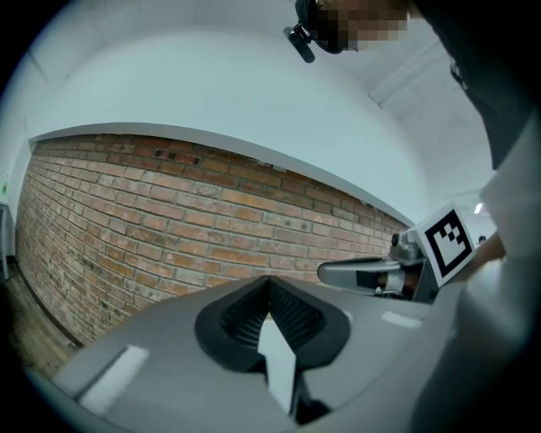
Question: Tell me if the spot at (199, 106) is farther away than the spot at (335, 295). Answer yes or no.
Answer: Yes

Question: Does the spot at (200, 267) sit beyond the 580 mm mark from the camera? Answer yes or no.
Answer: No

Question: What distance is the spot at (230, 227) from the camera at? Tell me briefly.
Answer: Roughly 484 mm from the viewpoint.

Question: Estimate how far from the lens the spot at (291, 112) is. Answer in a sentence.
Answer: The camera is 474 mm from the spot at (291, 112).

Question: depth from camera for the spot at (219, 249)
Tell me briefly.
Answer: Somewhere near 461 mm.

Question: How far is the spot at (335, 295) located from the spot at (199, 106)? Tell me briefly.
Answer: ~624 mm

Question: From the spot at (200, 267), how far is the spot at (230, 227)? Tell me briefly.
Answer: Straight line: 191 mm.

